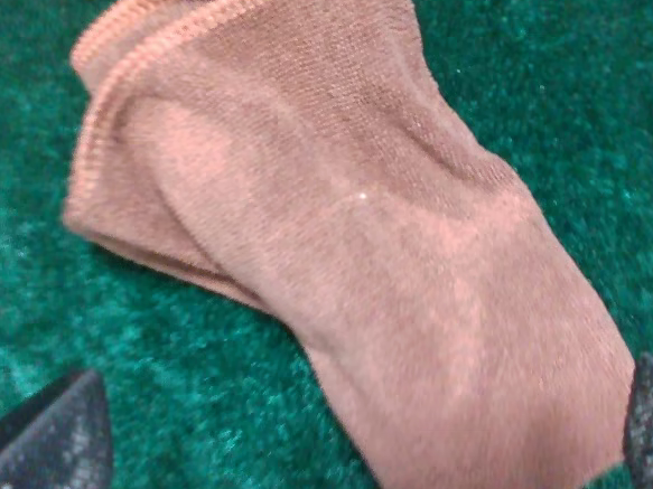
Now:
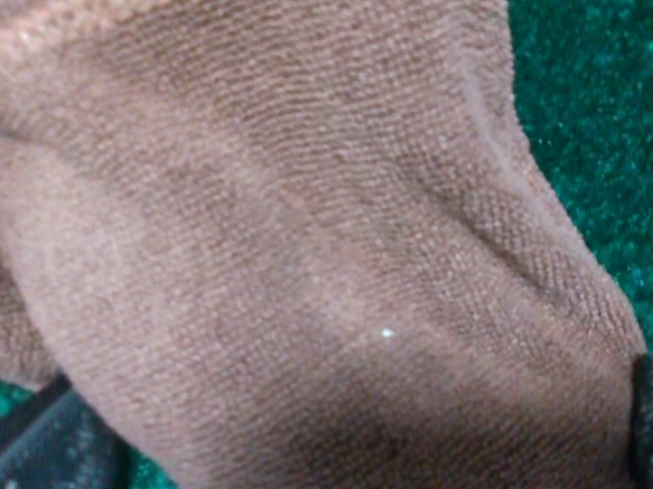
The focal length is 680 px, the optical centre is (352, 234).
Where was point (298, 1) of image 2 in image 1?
[302, 10]
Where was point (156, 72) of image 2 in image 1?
[230, 55]
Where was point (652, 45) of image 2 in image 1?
[505, 19]
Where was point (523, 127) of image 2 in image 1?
[436, 75]
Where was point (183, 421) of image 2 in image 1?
[261, 239]
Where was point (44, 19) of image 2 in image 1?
[172, 30]
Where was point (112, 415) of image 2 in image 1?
[220, 247]
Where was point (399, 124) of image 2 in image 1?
[359, 70]
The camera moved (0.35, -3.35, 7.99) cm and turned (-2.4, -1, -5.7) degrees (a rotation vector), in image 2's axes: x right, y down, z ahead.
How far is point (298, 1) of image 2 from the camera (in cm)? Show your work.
Match in image 1: (302, 10)
Lens distortion: small
With the camera's turn undone = (302, 10) rotated by (2.4, 1, 5.7) degrees = (337, -25)
Disparity in x = 337 - 298 = 39 px
Pixels from centre = 337 - 352 = -15 px
Depth = (focal length * move right - pixels from centre * move ahead) / disparity = (680 * 0.35 - (-15) * 7.99) / 39 = (238 - (-119.85)) / 39 = 357.85 / 39 = 9.2 cm
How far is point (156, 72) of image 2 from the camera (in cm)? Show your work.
Match in image 1: (230, 55)
Lens distortion: small
With the camera's turn undone = (230, 55) rotated by (2.4, 1, 5.7) degrees = (261, 14)
Disparity in x = 261 - 156 = 105 px
Pixels from centre = 261 - 352 = -91 px
Depth = (focal length * move right - pixels from centre * move ahead) / disparity = (680 * 0.35 - (-91) * 7.99) / 105 = (238 - (-727.09)) / 105 = 965.09 / 105 = 9.2 cm
